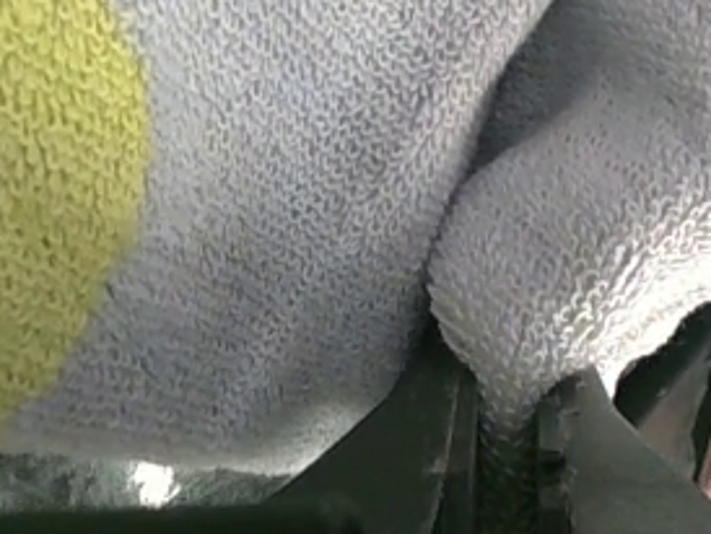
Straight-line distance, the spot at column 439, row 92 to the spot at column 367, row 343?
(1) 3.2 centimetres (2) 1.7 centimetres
(1)
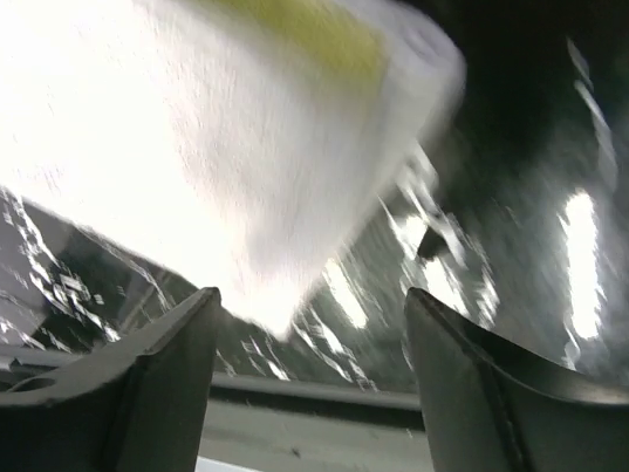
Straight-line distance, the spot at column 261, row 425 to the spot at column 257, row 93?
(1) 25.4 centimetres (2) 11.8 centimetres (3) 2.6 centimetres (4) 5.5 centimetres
(1)
